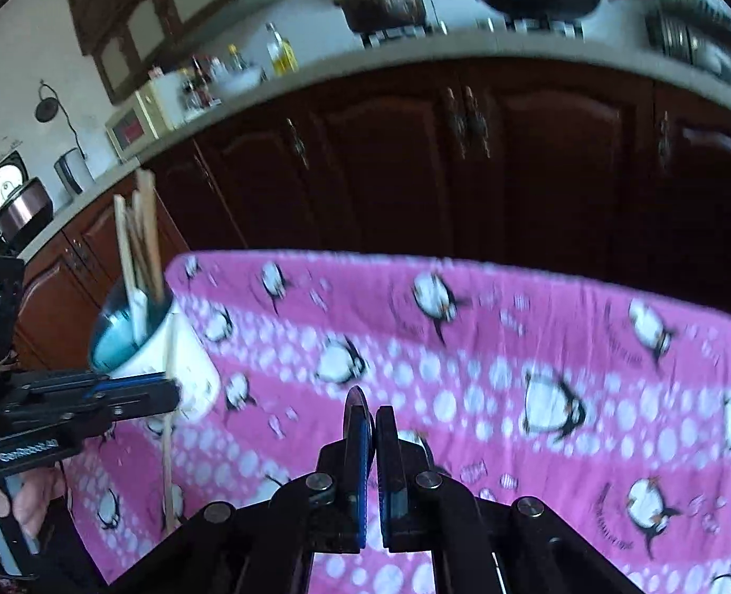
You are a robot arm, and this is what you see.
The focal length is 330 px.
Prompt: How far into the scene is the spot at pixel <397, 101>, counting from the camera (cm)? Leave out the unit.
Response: 59.9

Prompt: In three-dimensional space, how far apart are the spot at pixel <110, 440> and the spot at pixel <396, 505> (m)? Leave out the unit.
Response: 0.426

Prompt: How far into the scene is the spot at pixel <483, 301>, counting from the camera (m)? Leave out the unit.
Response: 0.260

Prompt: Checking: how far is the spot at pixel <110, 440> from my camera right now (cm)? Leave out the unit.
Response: 29.4

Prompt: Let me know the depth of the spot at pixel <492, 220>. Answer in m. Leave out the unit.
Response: 0.703

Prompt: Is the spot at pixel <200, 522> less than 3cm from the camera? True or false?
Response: false

